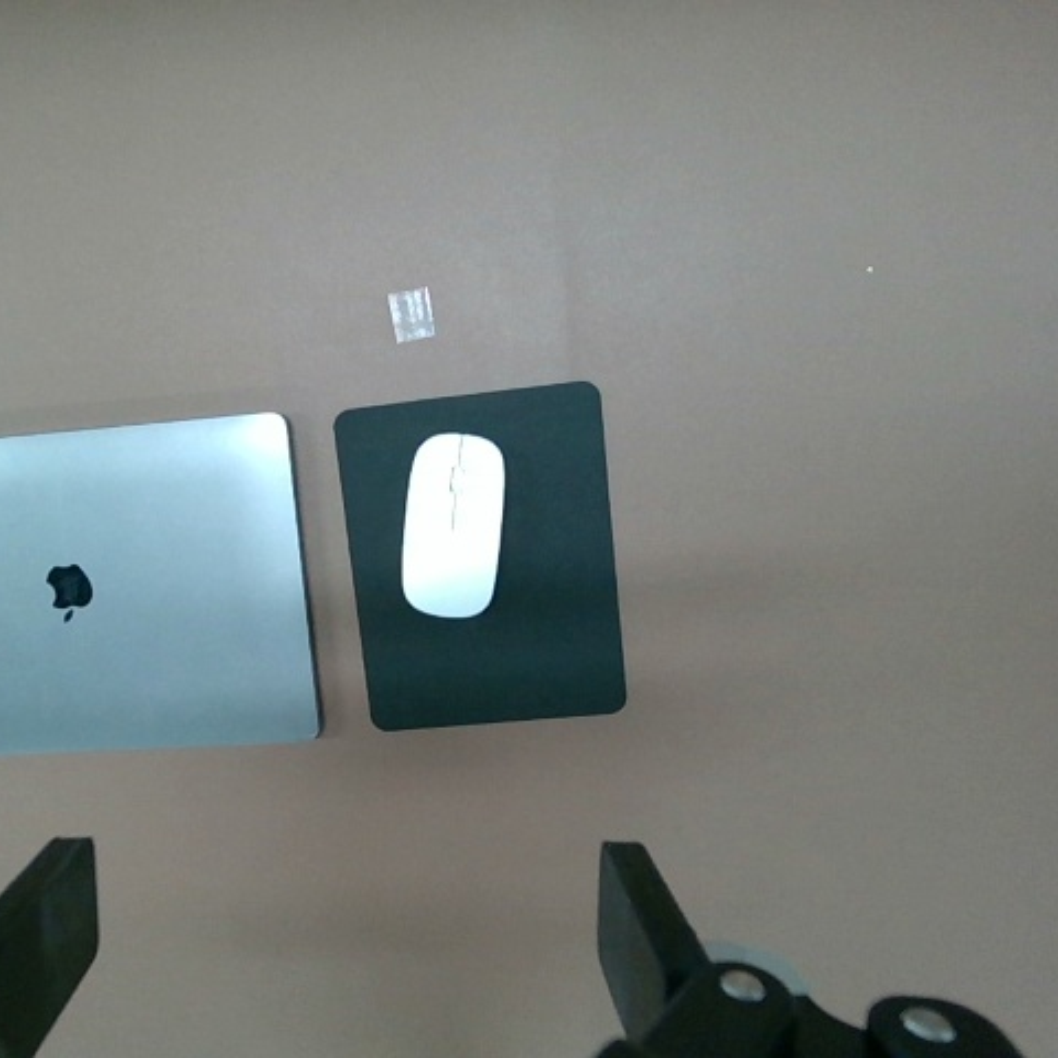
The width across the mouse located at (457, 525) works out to 5.8 centimeters.
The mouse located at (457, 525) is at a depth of 51.0 centimeters.
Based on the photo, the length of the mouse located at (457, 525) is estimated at 11.0 centimeters.
